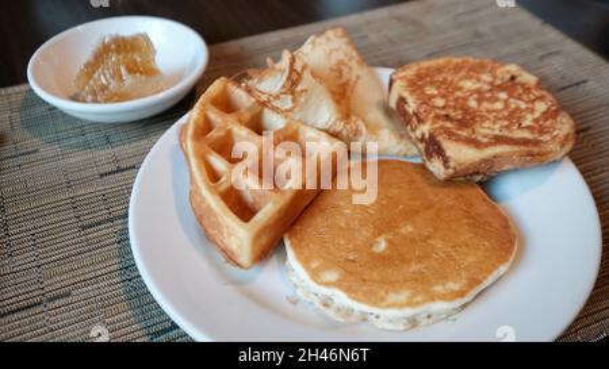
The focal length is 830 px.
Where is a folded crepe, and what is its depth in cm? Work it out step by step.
Position in the image: (332, 93)
Opposite edges: (269, 61), (416, 149)
Apparent span = √((416 - 269)² + (149 - 61)²) = 171 px
True span ≈ 10.5 cm
Distance from the camera = focal length · true span / apparent span = 830 · 10.5 / 171 = 51.0 cm
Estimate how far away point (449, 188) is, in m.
0.472
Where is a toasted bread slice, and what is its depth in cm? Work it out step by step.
Position in the image: (479, 116)
Opposite edges: (390, 95), (574, 139)
Apparent span = √((574 - 390)² + (139 - 95)²) = 189 px
True span ≈ 11.4 cm
Distance from the camera = focal length · true span / apparent span = 830 · 11.4 / 189 = 50.1 cm
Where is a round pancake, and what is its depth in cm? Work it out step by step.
Position in the image: (398, 249)
Opposite edges: (287, 265), (514, 233)
Apparent span = √((514 - 287)² + (265 - 233)²) = 229 px
True span ≈ 12.0 cm
Distance from the camera = focal length · true span / apparent span = 830 · 12.0 / 229 = 43.5 cm
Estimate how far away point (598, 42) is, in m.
0.670
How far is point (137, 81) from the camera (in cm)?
56.0
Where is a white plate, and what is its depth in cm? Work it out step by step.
Position in the image: (267, 288)
Opposite edges: (137, 260), (596, 264)
Apparent span = √((596 - 137)² + (264 - 260)²) = 459 px
True span ≈ 23.9 cm
Distance from the camera = focal length · true span / apparent span = 830 · 23.9 / 459 = 43.2 cm
